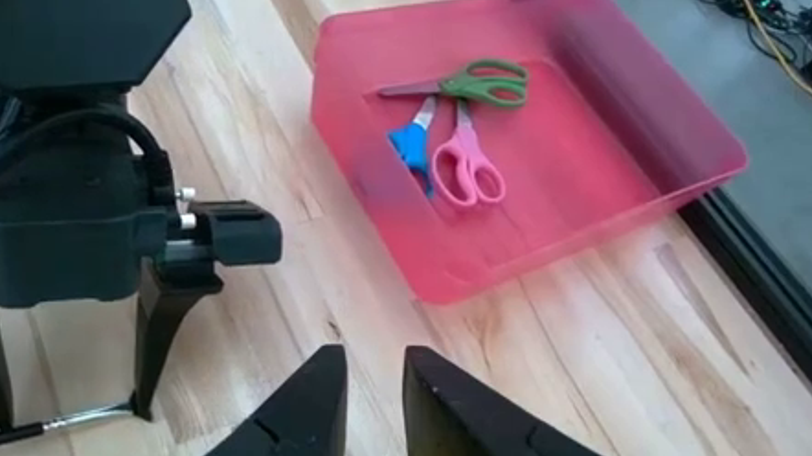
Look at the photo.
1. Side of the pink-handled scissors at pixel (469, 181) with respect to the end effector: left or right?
right
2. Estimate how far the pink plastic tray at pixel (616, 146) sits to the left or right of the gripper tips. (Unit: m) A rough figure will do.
0.23 meters right
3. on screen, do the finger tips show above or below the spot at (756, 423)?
above
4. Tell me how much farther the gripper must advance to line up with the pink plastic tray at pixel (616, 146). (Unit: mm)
~384 millimeters
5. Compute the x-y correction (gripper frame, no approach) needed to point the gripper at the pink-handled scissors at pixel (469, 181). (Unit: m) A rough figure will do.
0.09 meters right, then 0.03 meters down
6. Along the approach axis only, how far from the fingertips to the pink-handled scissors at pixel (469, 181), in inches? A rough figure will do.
~12 inches
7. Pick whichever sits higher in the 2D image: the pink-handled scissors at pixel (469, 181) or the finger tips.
the pink-handled scissors at pixel (469, 181)
